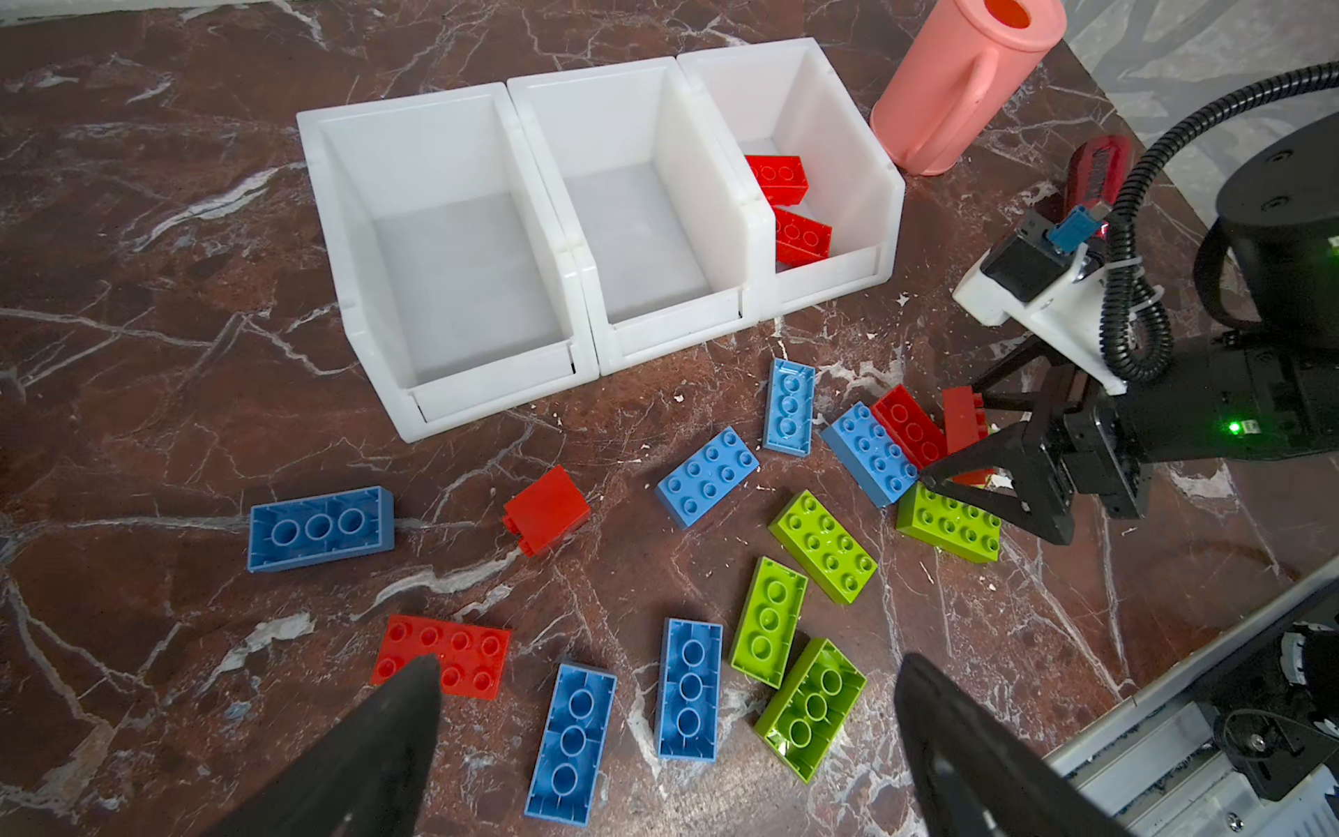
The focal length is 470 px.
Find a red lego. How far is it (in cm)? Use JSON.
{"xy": [546, 513], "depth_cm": 26.8}
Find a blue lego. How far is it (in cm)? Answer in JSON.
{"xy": [328, 527], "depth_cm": 26.5}
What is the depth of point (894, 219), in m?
0.344
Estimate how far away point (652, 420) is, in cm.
32.9
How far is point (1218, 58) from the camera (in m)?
0.510
